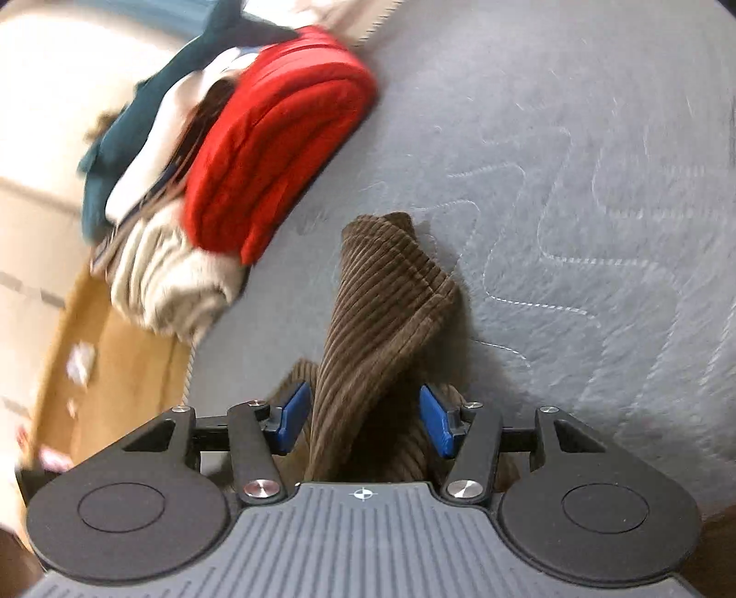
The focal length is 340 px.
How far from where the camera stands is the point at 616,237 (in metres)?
0.176

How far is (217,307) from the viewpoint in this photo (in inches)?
41.49

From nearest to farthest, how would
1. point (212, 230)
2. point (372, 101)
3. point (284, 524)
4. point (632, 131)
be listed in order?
point (284, 524), point (632, 131), point (372, 101), point (212, 230)

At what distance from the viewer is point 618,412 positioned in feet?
0.481

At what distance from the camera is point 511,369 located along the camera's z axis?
0.714 feet

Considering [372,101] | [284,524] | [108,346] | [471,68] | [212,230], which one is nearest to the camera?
[284,524]

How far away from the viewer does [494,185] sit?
0.287 meters

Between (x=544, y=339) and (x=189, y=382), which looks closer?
(x=544, y=339)

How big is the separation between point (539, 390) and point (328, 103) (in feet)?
2.057

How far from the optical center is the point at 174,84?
68.2cm

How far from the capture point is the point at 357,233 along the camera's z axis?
0.270m

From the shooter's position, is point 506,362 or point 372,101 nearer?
point 506,362

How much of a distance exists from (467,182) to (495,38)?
251mm

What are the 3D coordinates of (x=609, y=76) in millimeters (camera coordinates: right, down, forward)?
(208, -195, 192)

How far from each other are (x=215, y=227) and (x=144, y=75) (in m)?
0.871

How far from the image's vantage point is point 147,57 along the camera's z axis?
1.001 metres

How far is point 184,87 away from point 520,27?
0.764 meters

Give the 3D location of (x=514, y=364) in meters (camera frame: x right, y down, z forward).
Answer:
(0.100, 0.039, 0.217)

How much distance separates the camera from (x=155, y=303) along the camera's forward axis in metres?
1.011

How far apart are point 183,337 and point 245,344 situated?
645 millimetres

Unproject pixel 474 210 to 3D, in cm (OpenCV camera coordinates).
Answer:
(9.8, -8.7, 30.0)

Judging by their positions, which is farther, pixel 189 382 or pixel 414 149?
pixel 189 382

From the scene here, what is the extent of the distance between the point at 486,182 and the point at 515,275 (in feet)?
0.350
